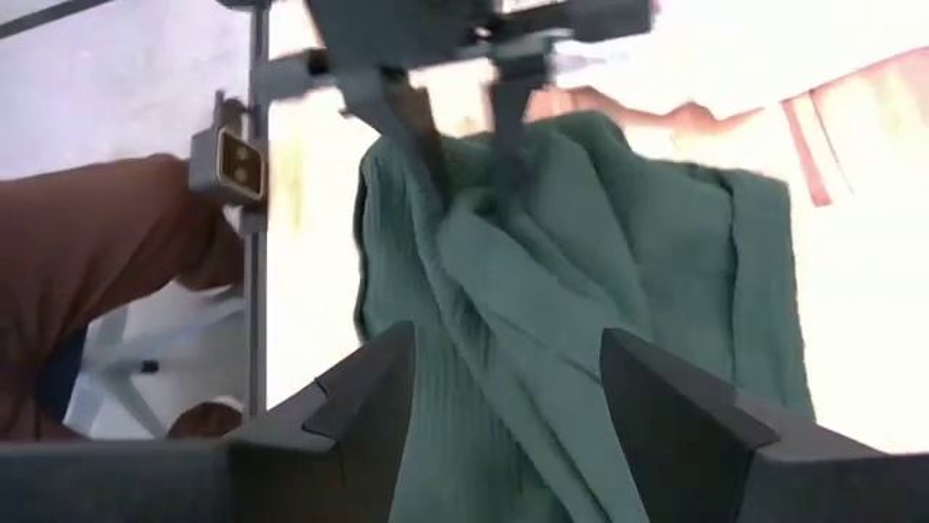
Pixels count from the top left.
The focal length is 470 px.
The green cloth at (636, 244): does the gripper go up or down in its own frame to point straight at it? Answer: Shift down.
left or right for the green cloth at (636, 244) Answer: Right, as far as I can tell.
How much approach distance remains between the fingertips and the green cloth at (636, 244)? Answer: 144 mm in the pointing direction.
